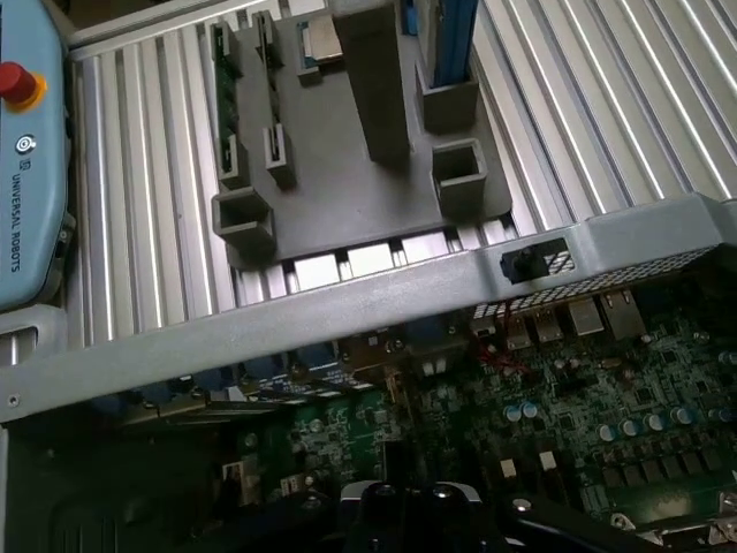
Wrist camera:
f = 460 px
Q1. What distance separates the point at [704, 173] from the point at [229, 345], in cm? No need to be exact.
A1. 34 cm.

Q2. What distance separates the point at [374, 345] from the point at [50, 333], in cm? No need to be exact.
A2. 13 cm.

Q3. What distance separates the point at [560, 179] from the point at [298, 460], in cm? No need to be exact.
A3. 26 cm.

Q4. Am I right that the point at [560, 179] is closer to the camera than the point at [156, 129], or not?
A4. Yes.

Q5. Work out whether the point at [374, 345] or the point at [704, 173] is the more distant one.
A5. The point at [704, 173].

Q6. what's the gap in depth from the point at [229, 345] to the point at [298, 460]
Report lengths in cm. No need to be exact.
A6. 14 cm.

